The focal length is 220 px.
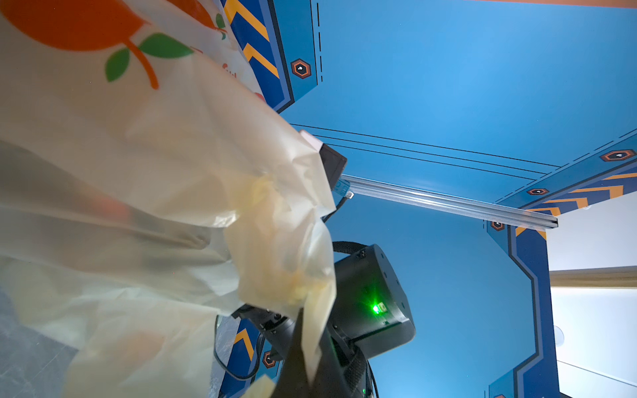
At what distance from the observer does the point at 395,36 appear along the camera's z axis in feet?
1.21

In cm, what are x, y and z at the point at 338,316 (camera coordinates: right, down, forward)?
(2.1, 8.5, 16.9)

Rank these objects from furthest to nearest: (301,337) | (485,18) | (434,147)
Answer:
1. (434,147)
2. (485,18)
3. (301,337)

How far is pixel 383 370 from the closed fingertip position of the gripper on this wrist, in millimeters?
766

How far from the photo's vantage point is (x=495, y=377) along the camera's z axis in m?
0.65

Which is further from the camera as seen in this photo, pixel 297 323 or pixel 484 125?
pixel 484 125

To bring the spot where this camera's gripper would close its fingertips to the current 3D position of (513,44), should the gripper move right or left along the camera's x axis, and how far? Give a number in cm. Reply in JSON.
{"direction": "right", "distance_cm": 30.8}

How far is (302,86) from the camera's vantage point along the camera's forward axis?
517 mm

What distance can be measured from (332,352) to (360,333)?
0.380ft

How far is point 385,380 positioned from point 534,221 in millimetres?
693

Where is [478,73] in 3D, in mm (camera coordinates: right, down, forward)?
(294, -200, 389)

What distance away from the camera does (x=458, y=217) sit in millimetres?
808

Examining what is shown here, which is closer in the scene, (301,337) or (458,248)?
(301,337)

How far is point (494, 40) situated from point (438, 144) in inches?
10.40

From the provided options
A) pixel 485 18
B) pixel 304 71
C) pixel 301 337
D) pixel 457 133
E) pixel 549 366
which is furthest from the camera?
pixel 549 366

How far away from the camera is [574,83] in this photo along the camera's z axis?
363 mm

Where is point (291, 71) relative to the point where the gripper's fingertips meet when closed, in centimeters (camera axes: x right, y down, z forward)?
(-4.1, -30.5, 39.1)

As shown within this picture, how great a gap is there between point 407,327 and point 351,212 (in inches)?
27.21

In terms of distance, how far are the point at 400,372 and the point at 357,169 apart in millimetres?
610

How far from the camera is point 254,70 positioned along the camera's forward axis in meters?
0.51

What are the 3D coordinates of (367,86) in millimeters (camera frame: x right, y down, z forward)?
(121, -216, 473)

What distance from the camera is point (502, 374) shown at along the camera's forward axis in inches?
25.51

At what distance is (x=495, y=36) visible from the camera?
33.3cm

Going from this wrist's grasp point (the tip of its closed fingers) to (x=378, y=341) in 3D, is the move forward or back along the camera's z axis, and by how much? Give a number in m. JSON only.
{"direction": "forward", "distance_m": 0.078}

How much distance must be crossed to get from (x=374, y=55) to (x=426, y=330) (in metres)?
0.74

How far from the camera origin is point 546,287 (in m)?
0.71
